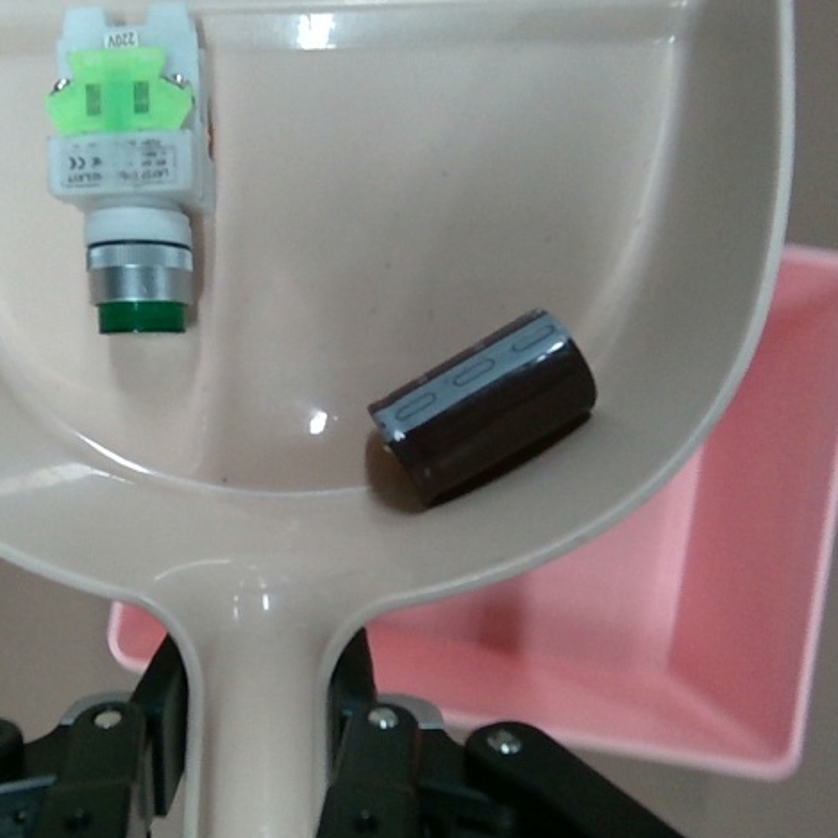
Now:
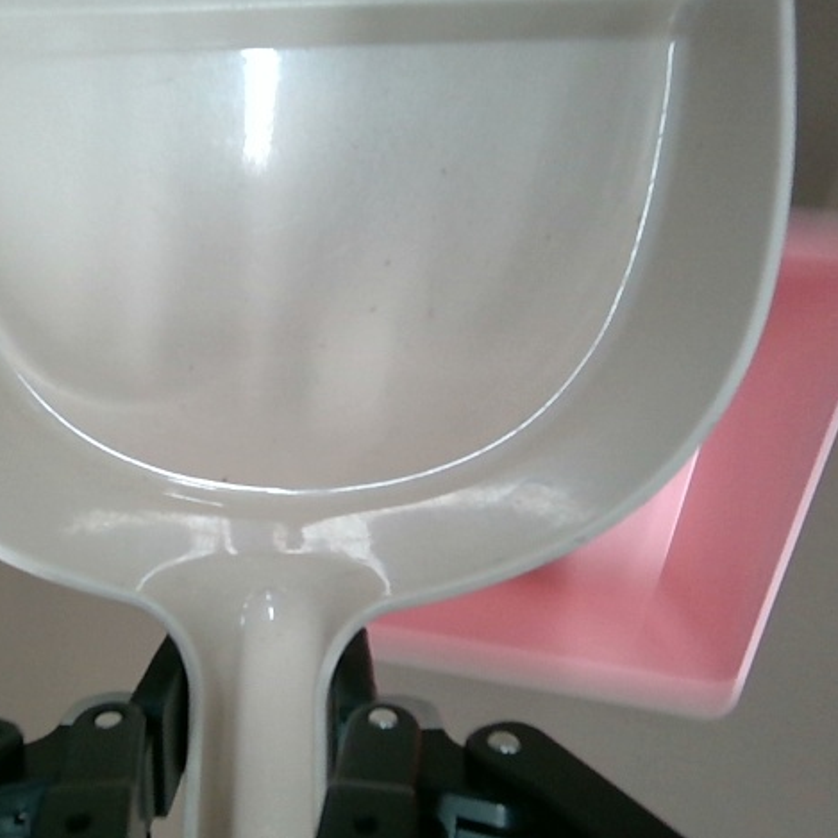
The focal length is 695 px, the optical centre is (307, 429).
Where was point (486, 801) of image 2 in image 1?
on the gripper
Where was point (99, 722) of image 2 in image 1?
on the gripper
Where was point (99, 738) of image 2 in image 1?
on the gripper
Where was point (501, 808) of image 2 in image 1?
on the gripper
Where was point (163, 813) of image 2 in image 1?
on the gripper
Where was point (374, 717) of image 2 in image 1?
on the gripper
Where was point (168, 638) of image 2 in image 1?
on the gripper
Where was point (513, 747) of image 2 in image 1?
on the gripper
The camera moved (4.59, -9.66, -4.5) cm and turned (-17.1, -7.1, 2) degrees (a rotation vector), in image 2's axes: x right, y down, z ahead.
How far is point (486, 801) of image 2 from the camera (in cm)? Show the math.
Same point in image 1: it moves with the camera, so can't triangulate
Depth by eye ≈ 10.4 cm
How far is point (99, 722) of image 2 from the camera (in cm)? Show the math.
Same point in image 1: it moves with the camera, so can't triangulate
Depth by eye ≈ 11.6 cm
